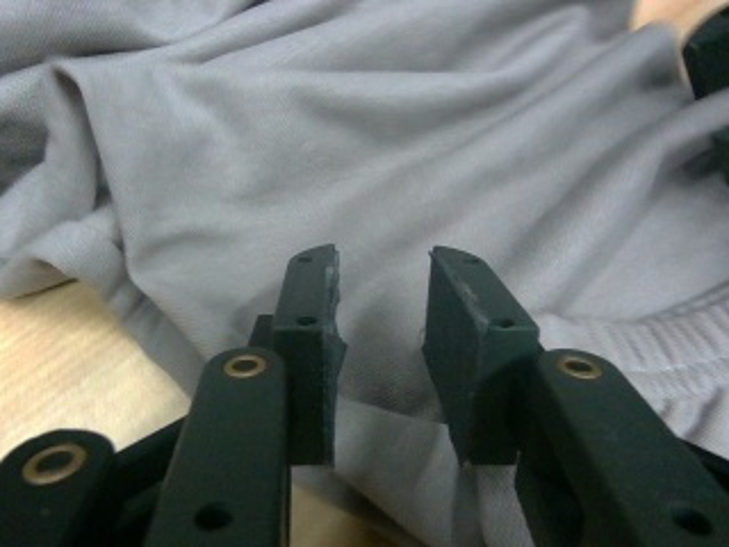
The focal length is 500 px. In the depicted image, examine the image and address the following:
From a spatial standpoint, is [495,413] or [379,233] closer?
[495,413]

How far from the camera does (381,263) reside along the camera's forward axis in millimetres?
108

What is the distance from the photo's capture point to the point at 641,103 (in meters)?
0.15

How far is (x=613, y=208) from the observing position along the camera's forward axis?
11.4cm

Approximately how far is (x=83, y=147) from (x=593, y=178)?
116mm

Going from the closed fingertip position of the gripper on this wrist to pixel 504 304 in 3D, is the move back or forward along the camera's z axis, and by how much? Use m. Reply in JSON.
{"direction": "back", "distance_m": 0.036}

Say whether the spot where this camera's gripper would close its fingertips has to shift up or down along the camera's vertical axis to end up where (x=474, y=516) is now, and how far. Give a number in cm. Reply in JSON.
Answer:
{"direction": "down", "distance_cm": 3.4}

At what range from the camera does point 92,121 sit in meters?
0.10

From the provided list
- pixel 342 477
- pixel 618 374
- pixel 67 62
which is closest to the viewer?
pixel 618 374

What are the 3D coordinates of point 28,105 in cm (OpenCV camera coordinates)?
(-8.0, -4.0, 11.3)

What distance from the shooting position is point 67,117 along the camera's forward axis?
10.2 cm

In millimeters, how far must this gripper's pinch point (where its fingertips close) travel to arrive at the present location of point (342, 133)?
42

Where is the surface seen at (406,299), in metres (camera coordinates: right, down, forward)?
(0.009, 0.006, 0.105)

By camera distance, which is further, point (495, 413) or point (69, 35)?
point (69, 35)

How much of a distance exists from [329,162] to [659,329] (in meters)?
0.08

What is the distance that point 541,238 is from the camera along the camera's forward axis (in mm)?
113

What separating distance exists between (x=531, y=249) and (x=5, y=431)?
0.12m

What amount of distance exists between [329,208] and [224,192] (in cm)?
2.3

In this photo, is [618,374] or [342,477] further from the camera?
[342,477]

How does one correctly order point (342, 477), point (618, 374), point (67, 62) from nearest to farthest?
point (618, 374)
point (342, 477)
point (67, 62)

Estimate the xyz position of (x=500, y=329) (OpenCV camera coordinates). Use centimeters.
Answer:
(1.9, 0.8, 7.2)

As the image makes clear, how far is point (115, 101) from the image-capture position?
0.10 metres

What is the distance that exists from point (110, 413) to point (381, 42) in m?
0.11

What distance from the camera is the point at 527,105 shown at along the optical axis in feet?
0.45

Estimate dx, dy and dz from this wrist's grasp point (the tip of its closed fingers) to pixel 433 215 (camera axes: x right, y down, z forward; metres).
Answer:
(0.013, -0.021, 0.001)

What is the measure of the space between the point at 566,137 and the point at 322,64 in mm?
66

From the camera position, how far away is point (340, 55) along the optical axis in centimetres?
12.5
